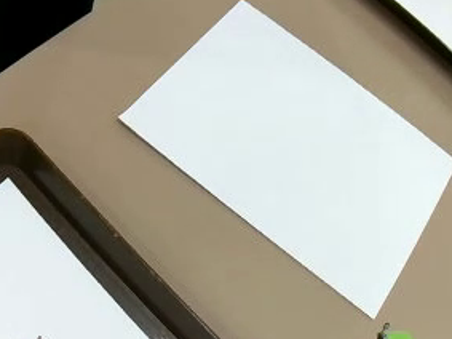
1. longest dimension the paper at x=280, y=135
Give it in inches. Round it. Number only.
12
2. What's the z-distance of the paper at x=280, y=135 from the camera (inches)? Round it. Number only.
22
